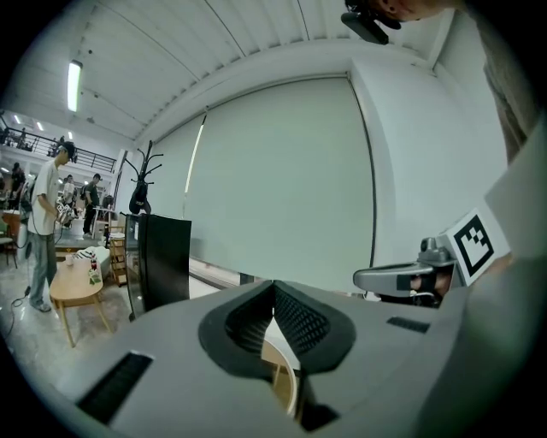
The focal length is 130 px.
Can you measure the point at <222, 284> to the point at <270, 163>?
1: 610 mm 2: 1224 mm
2
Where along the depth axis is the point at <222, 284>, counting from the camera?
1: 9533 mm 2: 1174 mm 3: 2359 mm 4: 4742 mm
2
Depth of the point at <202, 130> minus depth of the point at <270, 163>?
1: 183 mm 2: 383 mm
2
